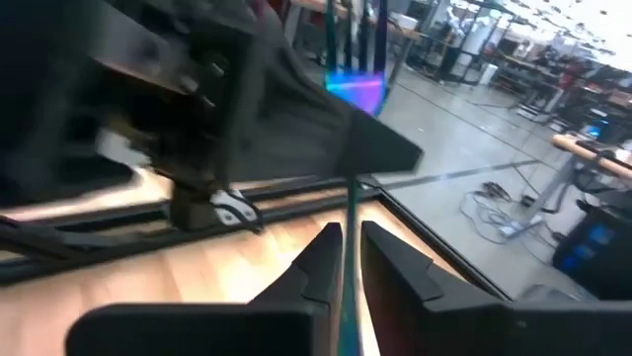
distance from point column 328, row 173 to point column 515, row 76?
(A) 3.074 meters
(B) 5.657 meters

(B) 5.657 meters

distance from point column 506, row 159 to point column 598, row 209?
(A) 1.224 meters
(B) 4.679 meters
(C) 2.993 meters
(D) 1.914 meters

(D) 1.914 meters

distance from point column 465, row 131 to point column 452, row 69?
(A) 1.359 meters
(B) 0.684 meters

(A) 1.359 meters

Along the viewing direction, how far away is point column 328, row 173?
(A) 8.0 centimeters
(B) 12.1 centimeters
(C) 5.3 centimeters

(B) 12.1 centimeters

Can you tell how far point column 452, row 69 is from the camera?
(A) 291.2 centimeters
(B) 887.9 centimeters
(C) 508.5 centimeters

(C) 508.5 centimeters

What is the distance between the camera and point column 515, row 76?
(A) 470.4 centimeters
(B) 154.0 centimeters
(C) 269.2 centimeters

(A) 470.4 centimeters

